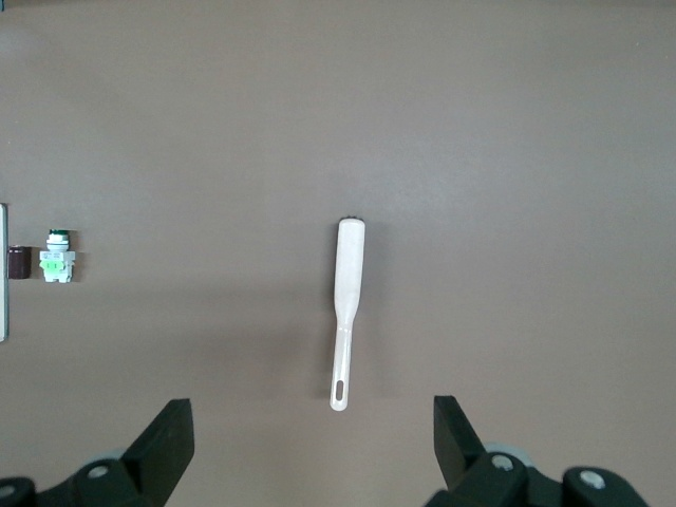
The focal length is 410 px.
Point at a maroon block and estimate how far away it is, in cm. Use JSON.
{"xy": [18, 262], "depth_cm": 65.7}
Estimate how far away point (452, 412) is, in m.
0.135
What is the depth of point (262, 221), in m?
0.649
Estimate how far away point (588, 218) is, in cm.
63.7
